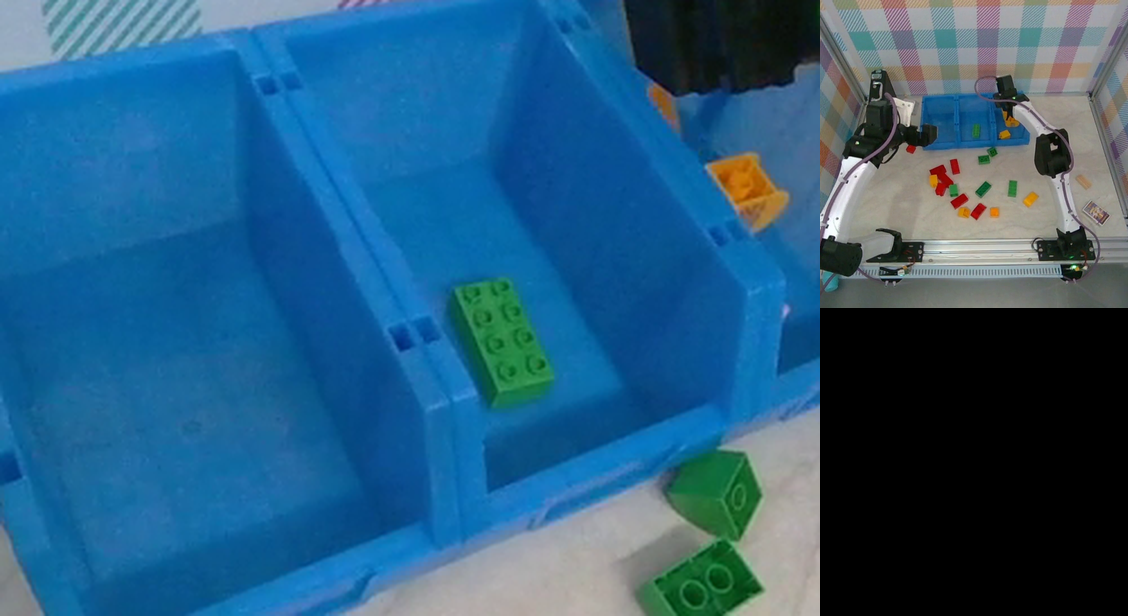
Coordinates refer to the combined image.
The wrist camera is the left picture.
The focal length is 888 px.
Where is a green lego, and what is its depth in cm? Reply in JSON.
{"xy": [503, 339], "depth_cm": 44.5}
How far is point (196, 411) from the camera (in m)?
0.42
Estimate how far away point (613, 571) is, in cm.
42.3
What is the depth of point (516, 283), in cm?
49.0
